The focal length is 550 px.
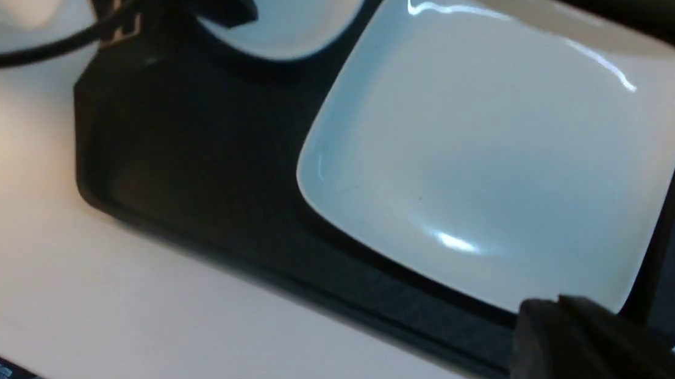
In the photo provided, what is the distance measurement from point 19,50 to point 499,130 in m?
0.369

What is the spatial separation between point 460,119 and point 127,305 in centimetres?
26.7

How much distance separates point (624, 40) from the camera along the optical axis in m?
0.417

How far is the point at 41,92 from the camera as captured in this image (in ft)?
1.384

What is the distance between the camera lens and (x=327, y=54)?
427mm

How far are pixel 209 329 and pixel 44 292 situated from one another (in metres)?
0.113

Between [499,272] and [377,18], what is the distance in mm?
209

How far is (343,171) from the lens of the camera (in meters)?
0.396

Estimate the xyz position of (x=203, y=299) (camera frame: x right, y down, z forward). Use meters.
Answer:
(-0.089, 0.074, 0.372)

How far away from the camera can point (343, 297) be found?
1.213 ft

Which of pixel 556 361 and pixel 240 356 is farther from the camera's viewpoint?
pixel 240 356

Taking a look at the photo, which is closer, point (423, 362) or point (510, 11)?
point (423, 362)

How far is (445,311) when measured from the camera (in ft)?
1.202

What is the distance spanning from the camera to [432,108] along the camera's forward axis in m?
0.412

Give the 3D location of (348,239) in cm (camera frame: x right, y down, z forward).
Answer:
(0.8, 3.4, 38.2)

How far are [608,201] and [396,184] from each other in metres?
0.151

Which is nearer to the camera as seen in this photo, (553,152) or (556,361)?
(556,361)

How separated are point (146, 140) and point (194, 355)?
0.515 feet

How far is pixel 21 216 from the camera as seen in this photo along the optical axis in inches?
15.43

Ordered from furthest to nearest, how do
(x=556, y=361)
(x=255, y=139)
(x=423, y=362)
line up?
(x=255, y=139), (x=423, y=362), (x=556, y=361)

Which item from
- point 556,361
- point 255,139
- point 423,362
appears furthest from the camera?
point 255,139

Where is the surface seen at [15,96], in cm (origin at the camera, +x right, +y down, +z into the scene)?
(-23.8, -6.9, 42.1)

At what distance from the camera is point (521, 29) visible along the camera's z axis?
16.86 inches
